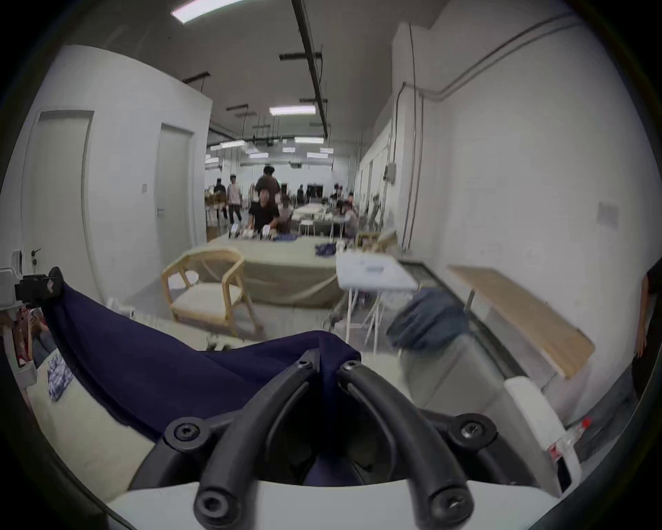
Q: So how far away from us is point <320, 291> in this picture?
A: Approximately 193 cm.
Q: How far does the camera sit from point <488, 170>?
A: Approximately 150 cm.
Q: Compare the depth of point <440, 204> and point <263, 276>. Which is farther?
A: Point <440, 204>.
